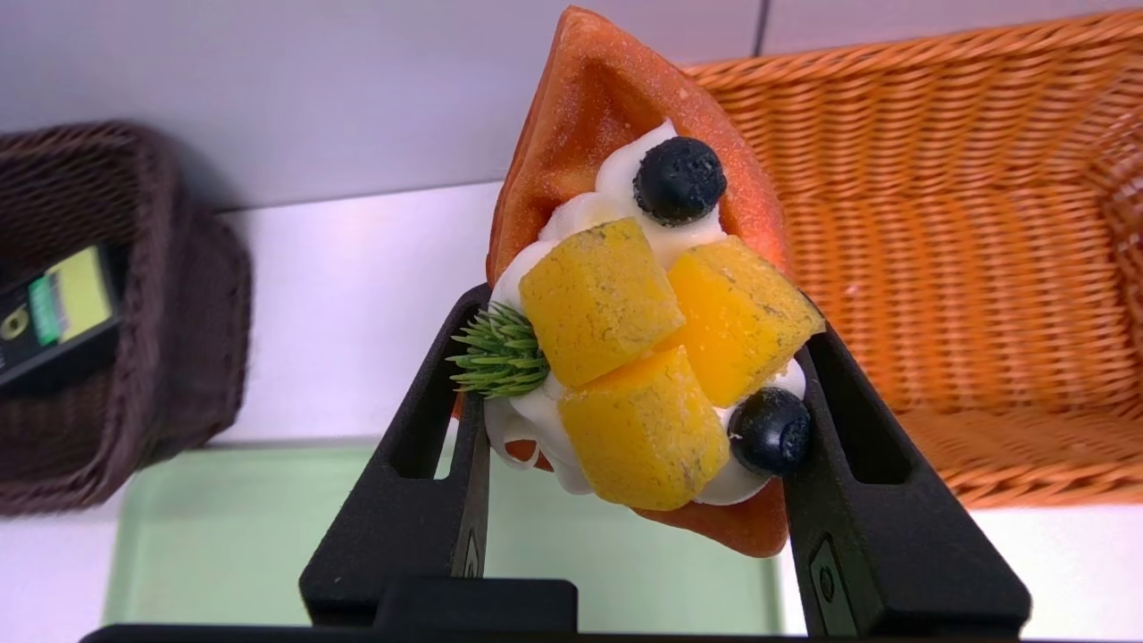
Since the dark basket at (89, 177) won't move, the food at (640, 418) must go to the left in the image to meet it.
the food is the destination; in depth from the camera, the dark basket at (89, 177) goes closer
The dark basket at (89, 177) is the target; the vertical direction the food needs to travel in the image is up.
